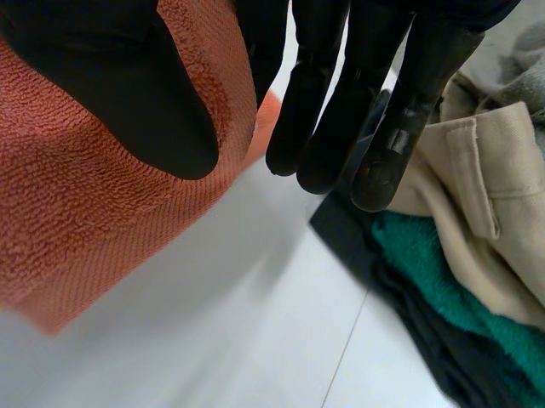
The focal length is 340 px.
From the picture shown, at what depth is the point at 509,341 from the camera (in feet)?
0.60

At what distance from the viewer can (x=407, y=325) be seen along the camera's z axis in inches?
9.40

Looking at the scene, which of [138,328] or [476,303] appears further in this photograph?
[476,303]

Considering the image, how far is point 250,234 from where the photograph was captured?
0.639 ft

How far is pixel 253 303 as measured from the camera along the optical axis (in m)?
0.17

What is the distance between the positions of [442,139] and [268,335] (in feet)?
0.43

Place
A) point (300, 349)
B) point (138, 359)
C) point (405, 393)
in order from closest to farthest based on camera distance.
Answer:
point (138, 359), point (300, 349), point (405, 393)

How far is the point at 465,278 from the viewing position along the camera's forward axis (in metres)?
0.17

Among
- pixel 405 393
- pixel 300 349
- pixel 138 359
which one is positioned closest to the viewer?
pixel 138 359

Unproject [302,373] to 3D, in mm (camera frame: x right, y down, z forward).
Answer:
(17, 89, 172)

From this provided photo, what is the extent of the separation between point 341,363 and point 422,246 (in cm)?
8.1

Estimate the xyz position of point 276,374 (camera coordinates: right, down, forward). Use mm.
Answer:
(3, 85, 163)

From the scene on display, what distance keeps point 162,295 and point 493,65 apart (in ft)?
0.89

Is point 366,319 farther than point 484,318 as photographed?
Yes

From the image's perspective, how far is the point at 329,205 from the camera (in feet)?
0.77

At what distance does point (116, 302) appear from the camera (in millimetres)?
134

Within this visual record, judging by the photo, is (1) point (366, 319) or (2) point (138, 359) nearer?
(2) point (138, 359)

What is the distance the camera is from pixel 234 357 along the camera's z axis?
0.505 ft

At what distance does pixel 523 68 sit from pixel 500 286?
0.16 metres

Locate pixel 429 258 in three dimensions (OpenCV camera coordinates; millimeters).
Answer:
(88, 32, 184)

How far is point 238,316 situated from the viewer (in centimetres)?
16.5

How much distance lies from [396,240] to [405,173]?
42 millimetres

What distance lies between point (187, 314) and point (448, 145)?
5.78 inches
